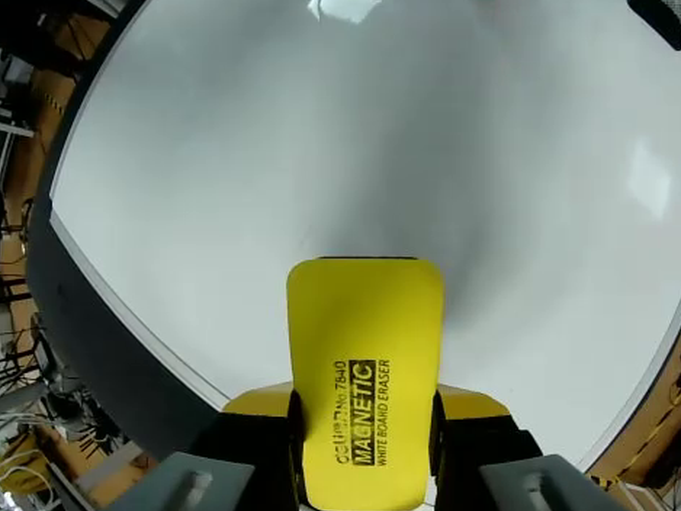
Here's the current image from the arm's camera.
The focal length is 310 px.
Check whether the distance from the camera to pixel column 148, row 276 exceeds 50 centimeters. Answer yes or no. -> no
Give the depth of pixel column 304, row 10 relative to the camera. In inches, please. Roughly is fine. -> 6 inches
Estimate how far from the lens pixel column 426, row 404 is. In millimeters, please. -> 85 millimeters
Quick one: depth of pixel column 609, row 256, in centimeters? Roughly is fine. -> 13 centimeters
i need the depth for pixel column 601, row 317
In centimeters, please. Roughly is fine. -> 13 centimeters
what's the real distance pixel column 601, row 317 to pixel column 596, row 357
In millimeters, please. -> 28 millimeters
